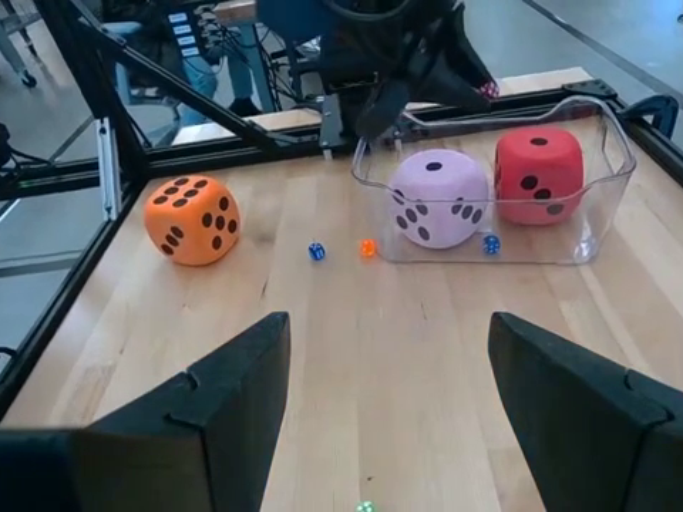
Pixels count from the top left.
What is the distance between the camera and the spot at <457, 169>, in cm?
approximately 47.0 centimeters
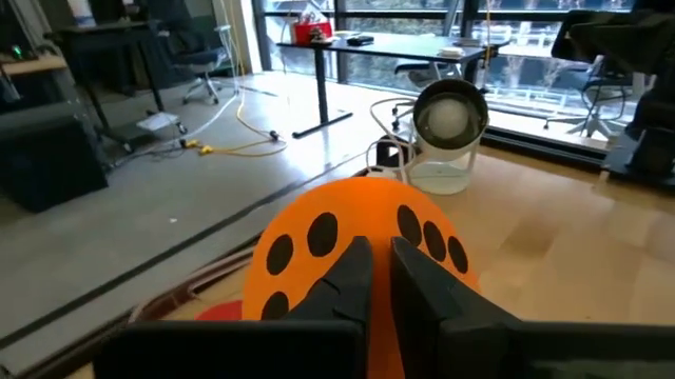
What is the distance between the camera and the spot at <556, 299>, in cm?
approximately 39.7 centimeters
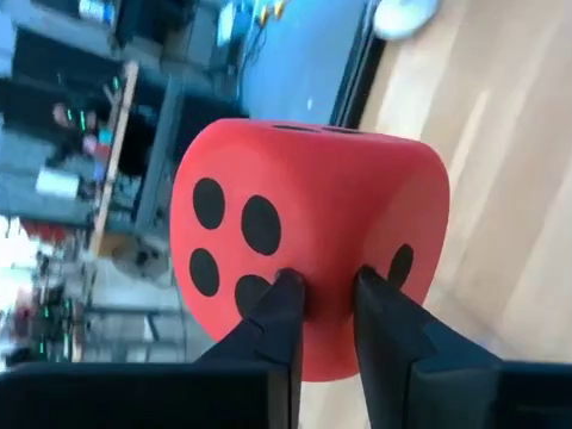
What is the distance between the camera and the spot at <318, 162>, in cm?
approximately 10.1 centimeters
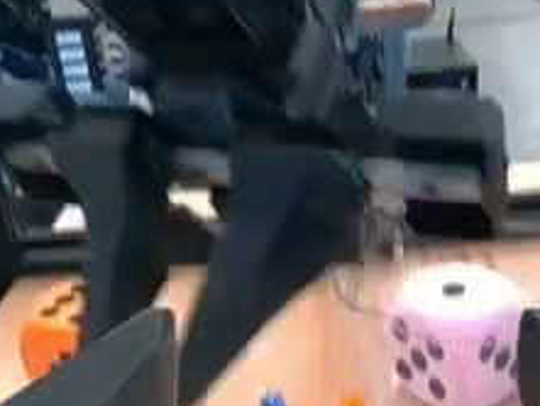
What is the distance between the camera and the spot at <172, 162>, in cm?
approximately 27.0 centimeters
